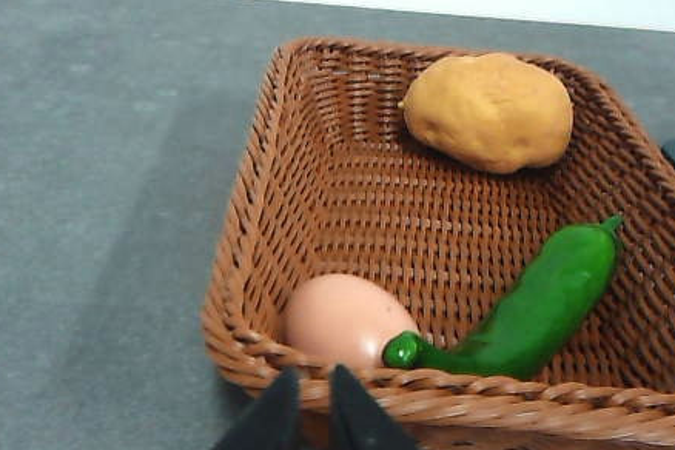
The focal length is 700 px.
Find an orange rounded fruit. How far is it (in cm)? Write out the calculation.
Position in the image: (487, 111)
Opposite edges: (417, 77), (567, 145)
Size in the image = √((567 - 417)² + (145 - 77)²) = 165 px
True size ≈ 9.1 cm
Distance = focal length · true size / size in the image = 700 · 9.1 / 165 = 38.6 cm
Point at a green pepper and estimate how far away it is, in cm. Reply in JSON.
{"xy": [535, 308], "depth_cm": 27.1}
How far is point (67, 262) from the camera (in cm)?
32.9
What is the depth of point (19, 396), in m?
0.260
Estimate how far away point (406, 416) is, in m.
0.197
